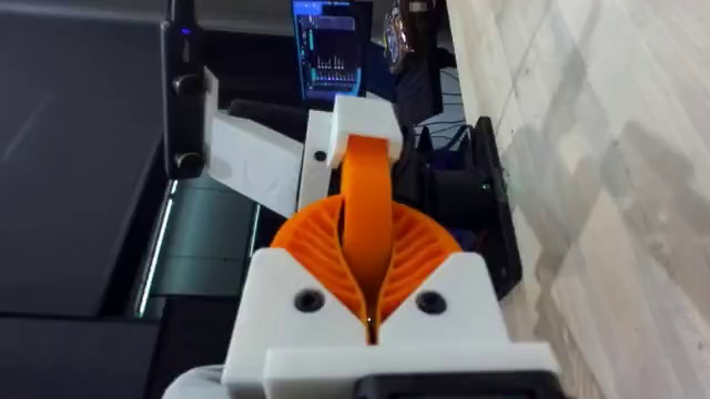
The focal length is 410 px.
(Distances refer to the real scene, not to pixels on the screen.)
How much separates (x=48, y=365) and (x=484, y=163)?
2863 mm

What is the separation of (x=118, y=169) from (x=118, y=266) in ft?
2.359

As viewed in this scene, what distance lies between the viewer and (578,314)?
0.913 ft

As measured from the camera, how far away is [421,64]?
0.999 meters

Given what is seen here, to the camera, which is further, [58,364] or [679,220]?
[58,364]

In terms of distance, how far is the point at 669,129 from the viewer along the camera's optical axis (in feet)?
0.691

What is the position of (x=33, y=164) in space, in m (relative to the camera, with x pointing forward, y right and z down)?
(2.839, -2.285, -0.205)

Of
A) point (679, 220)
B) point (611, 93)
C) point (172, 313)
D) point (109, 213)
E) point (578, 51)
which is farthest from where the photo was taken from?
point (109, 213)

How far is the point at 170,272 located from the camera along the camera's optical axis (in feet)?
12.117

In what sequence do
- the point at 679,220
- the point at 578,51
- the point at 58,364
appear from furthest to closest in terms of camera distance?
the point at 58,364 → the point at 578,51 → the point at 679,220

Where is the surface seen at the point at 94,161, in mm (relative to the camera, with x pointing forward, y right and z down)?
(2916, -1907, -235)

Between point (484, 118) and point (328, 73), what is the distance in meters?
2.431

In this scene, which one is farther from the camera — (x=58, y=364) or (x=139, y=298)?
(x=139, y=298)

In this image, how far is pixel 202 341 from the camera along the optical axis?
6.213 feet

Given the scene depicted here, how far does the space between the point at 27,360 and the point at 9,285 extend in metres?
0.516

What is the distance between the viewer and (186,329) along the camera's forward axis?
1912 millimetres

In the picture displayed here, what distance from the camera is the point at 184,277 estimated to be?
371.5 cm

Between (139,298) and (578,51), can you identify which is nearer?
(578,51)

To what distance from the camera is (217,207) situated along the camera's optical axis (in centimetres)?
394.7

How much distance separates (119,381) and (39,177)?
154.1cm

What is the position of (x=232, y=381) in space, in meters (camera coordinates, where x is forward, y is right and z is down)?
(0.094, -0.030, 0.044)

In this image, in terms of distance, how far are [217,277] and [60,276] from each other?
54.06 inches

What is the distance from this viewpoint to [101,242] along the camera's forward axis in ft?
8.854
